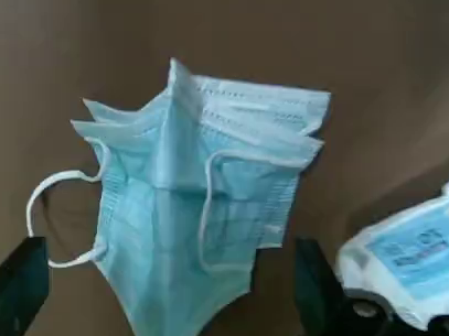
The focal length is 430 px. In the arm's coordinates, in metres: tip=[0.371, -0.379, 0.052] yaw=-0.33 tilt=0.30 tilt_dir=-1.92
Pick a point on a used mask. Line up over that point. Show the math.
Used mask: at (191, 186)
Spot straight below the gripper: (179, 186)
Gap right in the picture ~ 0.005 m
Gap up in the picture ~ -0.002 m
Picture right, in the arm's axes = (cos(yaw), sin(yaw)) = (cos(-0.33), sin(-0.33)) = (0.946, -0.324)
Picture up, in the arm's axes = (-sin(yaw), cos(yaw)) = (0.324, 0.946)
Move = gap right * picture right + gap up * picture up = 0.005 * (0.946, -0.324) + (-0.002) * (0.324, 0.946) = (0.004, -0.004) m
Target = tip + move = (0.371, -0.379) + (0.004, -0.004) = (0.375, -0.383) m
Length of the move = sqrt(0.004**2 + (-0.004)**2) = 0.006 m
Lined up before the move (within 0.02 m)? 0.006 < 0.02, so yes
